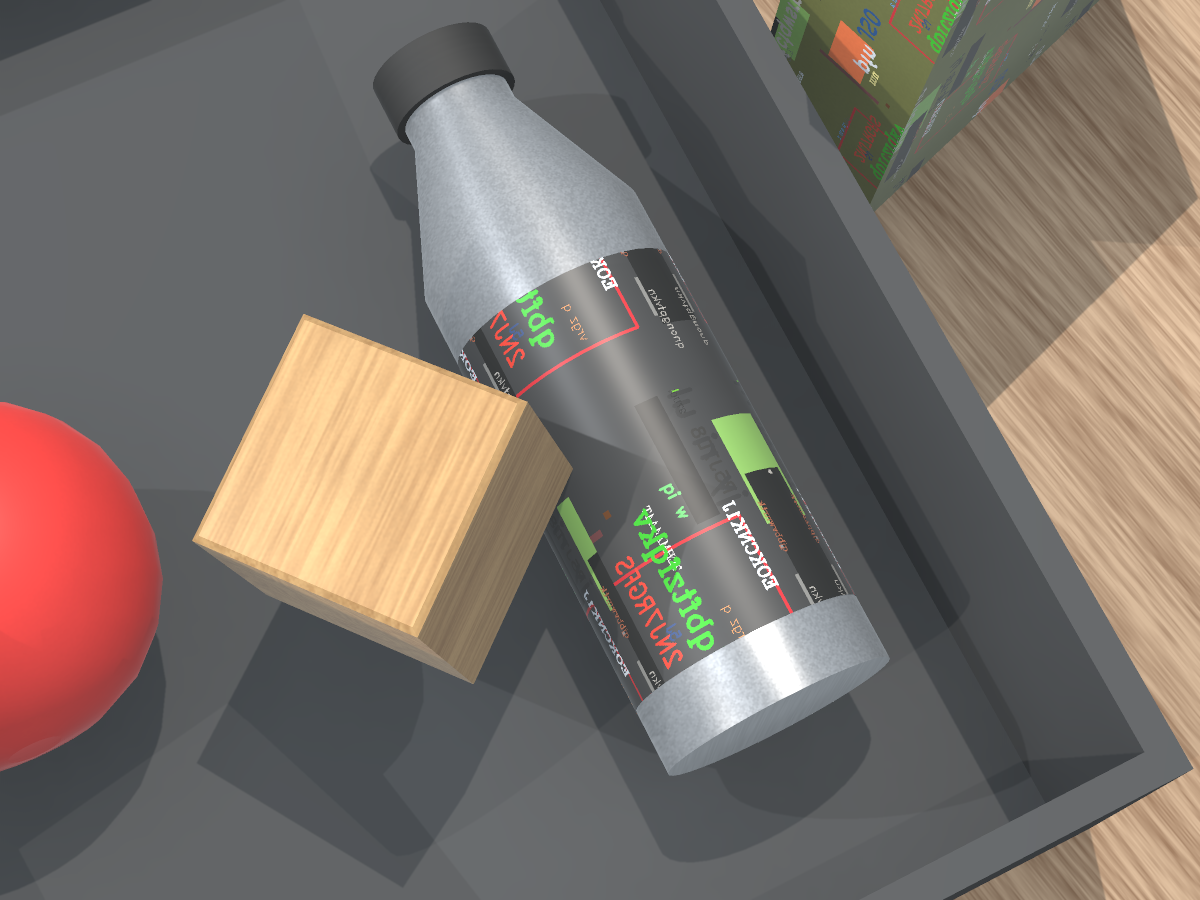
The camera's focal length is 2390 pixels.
Q: I'm wondering how far the cube at 387,497 is from the bottle at 627,414.
A: roughly 0.066 m
Q: Q: distance between the point at 410,726 and the point at 821,219?
A: roughly 0.144 m
Q: Camera distance of the bottle at 627,414?
A: roughly 0.502 m
Q: What's the depth of the cube at 387,497 in this frame?
A: roughly 0.458 m
Q: How far is the point at 1070,332 from the point at 844,122?
A: roughly 0.079 m
Q: Estimate the camera's range to the point at 971,51.
A: roughly 0.522 m
Q: What's the range from the camera to the point at 1070,332?
A: roughly 0.577 m
Q: What's the depth to the point at 141,492?
A: roughly 0.544 m
